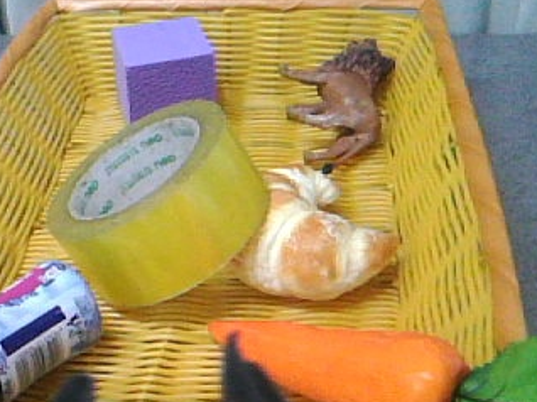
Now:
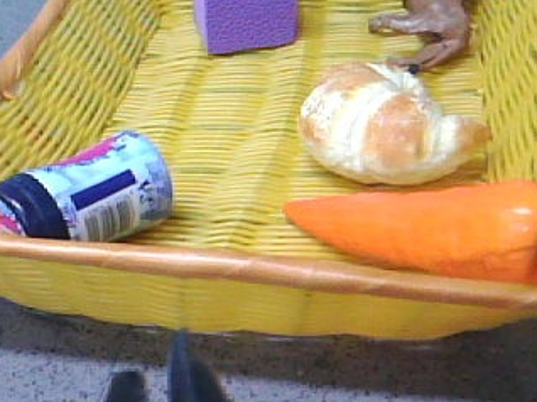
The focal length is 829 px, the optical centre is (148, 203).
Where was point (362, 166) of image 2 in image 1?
[281, 286]
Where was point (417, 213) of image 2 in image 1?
[332, 358]
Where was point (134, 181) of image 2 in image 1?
[63, 317]
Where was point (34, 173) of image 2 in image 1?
out of view
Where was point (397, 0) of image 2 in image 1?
[312, 89]
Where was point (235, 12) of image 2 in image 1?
[158, 106]
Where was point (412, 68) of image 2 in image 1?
[326, 168]
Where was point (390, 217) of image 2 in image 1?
[308, 357]
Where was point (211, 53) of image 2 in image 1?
hidden
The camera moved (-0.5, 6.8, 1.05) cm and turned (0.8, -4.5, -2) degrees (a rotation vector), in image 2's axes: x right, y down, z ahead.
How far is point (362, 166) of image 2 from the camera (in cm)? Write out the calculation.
Same point in image 1: (281, 286)
Lens distortion: small
With the camera's turn undone = (281, 286) rotated by (-0.8, 4.5, 2) degrees = (346, 305)
Disparity in y = 305 - 166 = 139 px
Pixels from centre = 305 - 203 = 102 px
Depth = (focal length × move down - pixels from centre × move ahead) / disparity = (829 × 6.8 - 102 × 1.05) / 139 = (5637.2 - 107.1) / 139 = 5530.1 / 139 = 39.8 cm
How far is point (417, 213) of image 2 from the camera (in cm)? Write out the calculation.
Same point in image 1: (332, 358)
Lens distortion: small
With the camera's turn undone = (332, 358) rotated by (-0.8, 4.5, 2) degrees = (396, 381)
Disparity in y = 381 - 213 = 168 px
Pixels from centre = 381 - 203 = 178 px
Depth = (focal length × move down - pixels from centre × move ahead) / disparity = (829 × 6.8 - 178 × 1.05) / 168 = (5637.2 - 186.9) / 168 = 5450.3 / 168 = 32.4 cm
